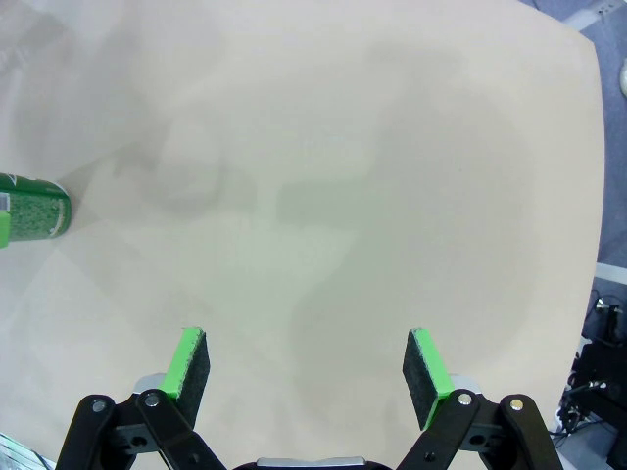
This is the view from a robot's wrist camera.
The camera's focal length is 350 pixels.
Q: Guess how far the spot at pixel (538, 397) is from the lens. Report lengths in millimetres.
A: about 302 mm
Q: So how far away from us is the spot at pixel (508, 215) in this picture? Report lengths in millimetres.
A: about 286 mm
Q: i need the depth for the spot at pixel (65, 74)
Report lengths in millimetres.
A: about 260 mm
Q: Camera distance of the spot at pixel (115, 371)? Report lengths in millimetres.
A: about 283 mm
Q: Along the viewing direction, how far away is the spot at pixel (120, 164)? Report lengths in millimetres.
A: about 270 mm
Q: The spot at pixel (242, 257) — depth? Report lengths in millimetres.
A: about 280 mm
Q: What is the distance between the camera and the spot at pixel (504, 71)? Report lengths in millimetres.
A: about 276 mm
